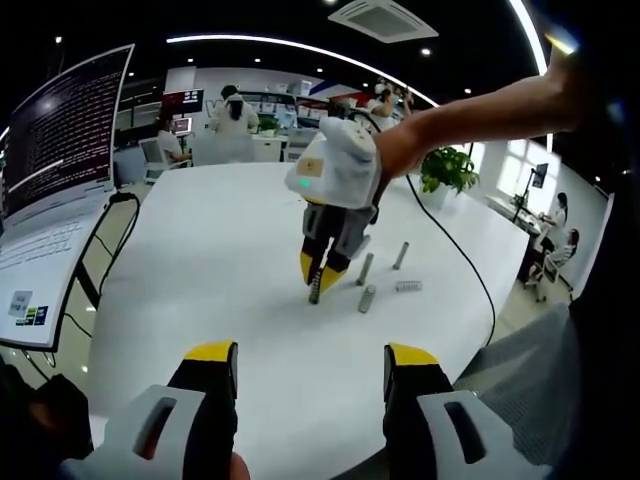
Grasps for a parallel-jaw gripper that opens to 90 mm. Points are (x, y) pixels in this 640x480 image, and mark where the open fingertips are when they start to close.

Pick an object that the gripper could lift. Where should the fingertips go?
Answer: [[355, 295], [377, 304]]

